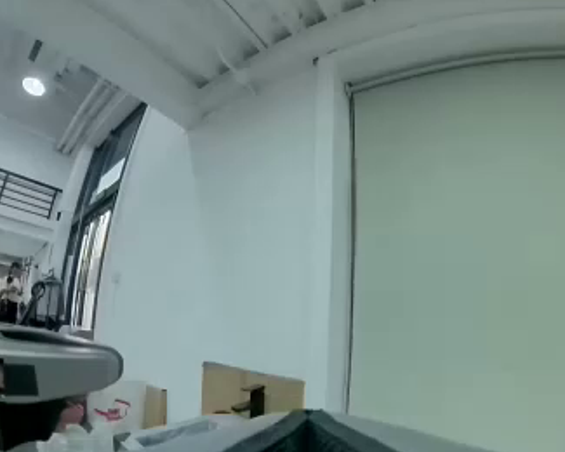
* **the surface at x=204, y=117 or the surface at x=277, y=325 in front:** The surface at x=277, y=325
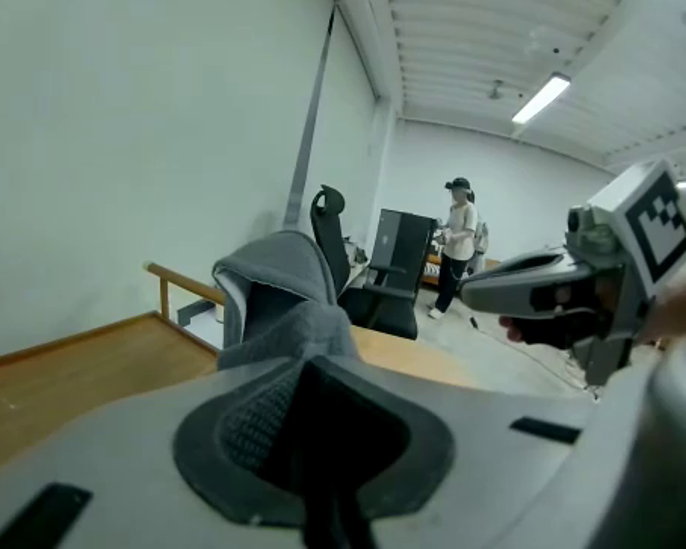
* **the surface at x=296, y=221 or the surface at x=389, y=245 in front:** The surface at x=296, y=221
